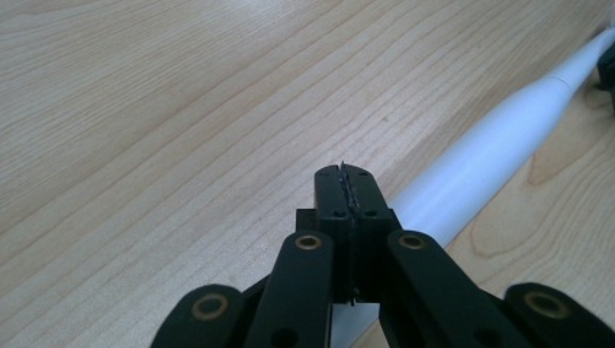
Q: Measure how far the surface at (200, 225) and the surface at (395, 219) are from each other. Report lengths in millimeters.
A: Just about 79 mm.
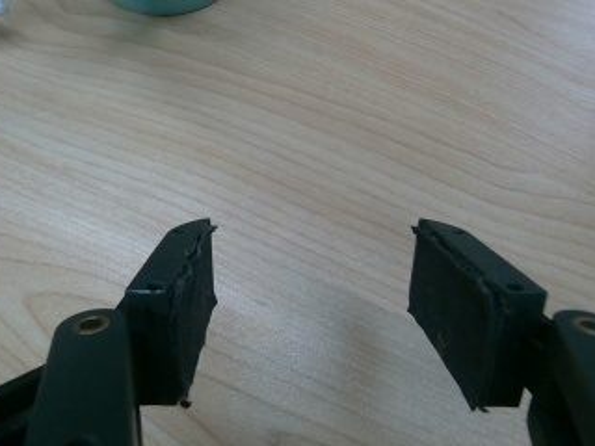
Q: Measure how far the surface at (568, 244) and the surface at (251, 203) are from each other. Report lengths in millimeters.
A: Just about 116 mm.
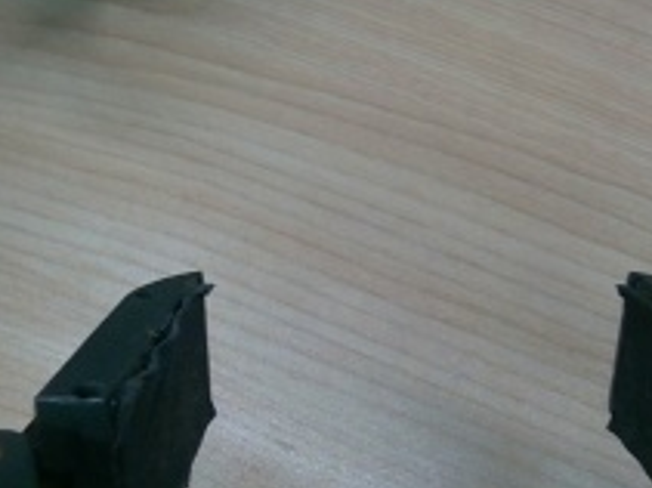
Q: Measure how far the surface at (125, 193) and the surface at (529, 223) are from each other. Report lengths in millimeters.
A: Just about 98 mm.
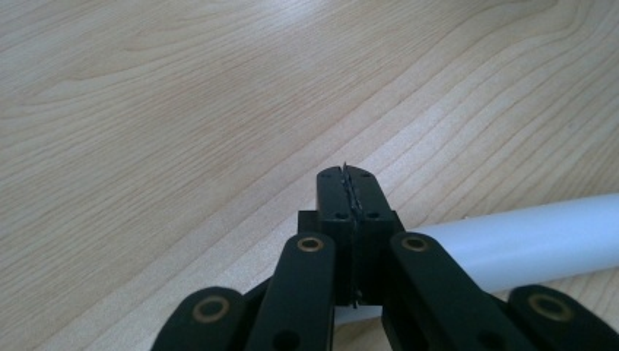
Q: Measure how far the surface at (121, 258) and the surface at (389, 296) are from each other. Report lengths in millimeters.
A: Just about 102 mm.
